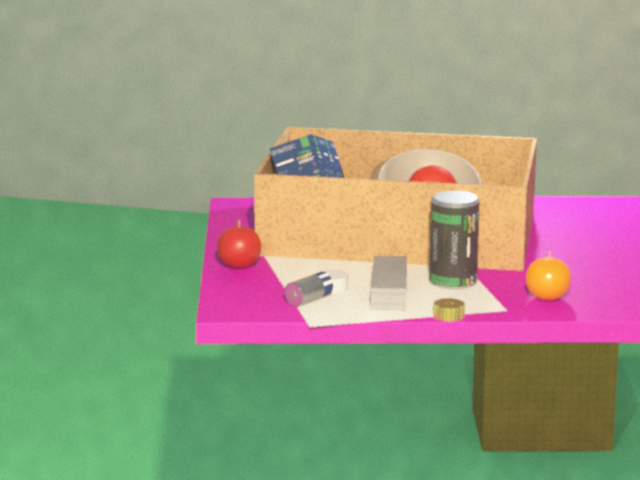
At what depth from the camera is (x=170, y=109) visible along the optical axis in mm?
5730

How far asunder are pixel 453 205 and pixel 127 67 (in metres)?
3.228

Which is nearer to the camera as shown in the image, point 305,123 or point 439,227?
point 439,227

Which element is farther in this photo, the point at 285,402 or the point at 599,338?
the point at 285,402

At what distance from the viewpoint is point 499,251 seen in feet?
8.946

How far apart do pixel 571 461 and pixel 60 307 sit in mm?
1516

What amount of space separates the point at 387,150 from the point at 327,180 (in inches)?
10.28

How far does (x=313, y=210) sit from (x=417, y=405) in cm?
175.8

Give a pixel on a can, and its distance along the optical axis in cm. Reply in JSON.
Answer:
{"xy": [454, 239], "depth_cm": 262.8}

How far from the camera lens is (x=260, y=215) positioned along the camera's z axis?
108.92 inches

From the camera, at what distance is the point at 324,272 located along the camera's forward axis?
262.0 centimetres

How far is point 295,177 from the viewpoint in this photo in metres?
2.740

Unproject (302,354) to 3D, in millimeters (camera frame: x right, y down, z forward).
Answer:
(-42, 277, 4737)

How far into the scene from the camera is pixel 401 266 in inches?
104.35

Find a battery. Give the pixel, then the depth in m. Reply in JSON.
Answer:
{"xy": [308, 288], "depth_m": 2.583}

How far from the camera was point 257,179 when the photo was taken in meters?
2.750

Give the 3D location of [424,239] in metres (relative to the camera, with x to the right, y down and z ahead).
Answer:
(0.146, -0.001, 2.739)

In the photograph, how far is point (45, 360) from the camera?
4.694 m

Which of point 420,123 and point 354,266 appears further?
point 420,123
